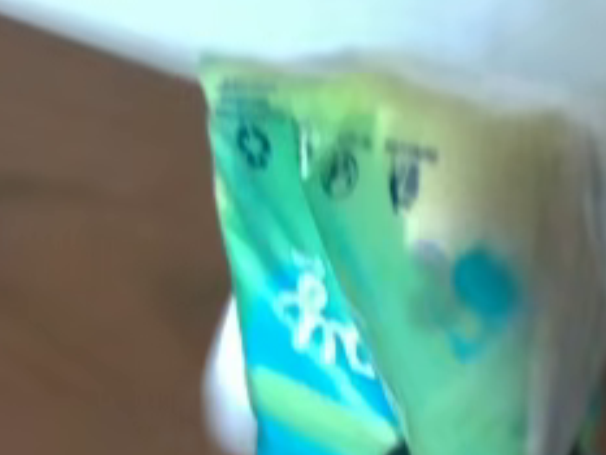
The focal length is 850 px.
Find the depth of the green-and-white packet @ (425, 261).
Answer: ~81 millimetres
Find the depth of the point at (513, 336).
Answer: ~77 millimetres
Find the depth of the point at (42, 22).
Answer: ~437 millimetres
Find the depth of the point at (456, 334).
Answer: ~80 millimetres
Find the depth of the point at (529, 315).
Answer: ~77 millimetres
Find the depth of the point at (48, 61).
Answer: ~430 millimetres
